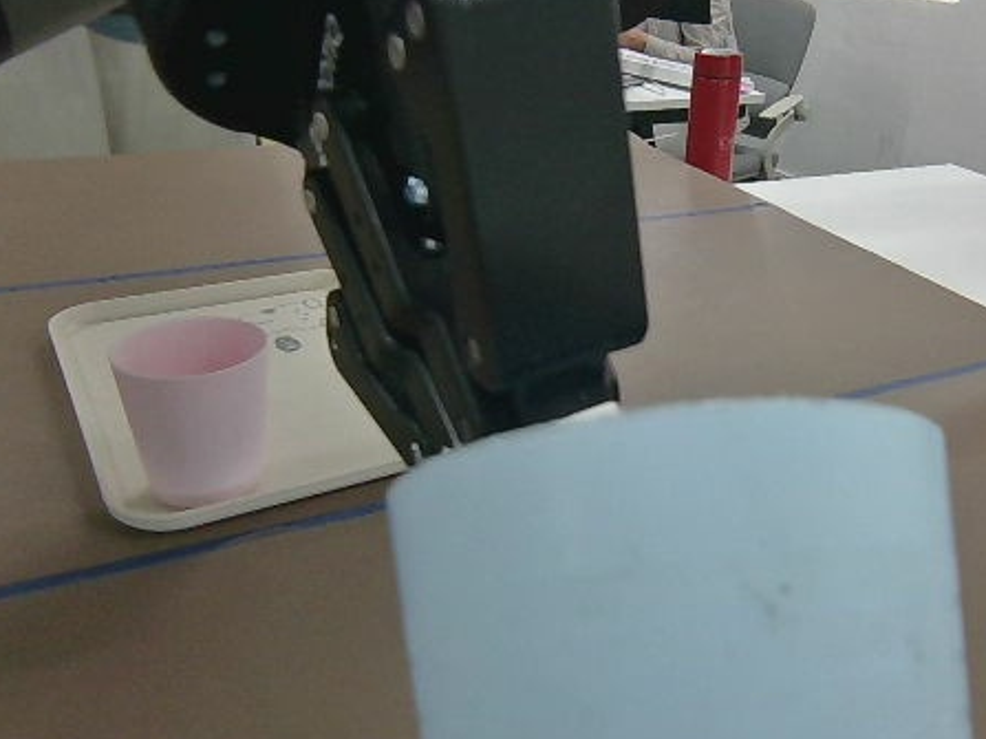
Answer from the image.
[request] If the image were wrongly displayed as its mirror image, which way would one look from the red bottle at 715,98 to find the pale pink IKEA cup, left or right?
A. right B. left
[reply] A
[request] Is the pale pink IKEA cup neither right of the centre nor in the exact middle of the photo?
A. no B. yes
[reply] B
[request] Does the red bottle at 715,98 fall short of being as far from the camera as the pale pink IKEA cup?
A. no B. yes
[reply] A
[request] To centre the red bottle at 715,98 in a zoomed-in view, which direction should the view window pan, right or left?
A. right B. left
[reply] A
